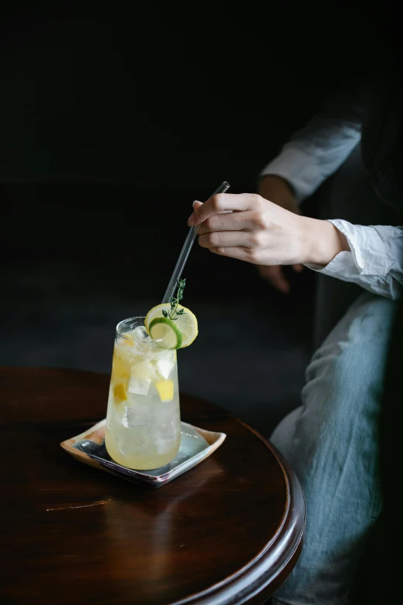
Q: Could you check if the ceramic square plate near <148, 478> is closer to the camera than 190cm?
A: Yes
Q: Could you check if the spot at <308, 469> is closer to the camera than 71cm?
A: No
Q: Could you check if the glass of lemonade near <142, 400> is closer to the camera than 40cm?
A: No
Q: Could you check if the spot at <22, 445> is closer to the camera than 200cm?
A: Yes
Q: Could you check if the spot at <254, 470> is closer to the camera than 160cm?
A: Yes
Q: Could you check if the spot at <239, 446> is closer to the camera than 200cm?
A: Yes
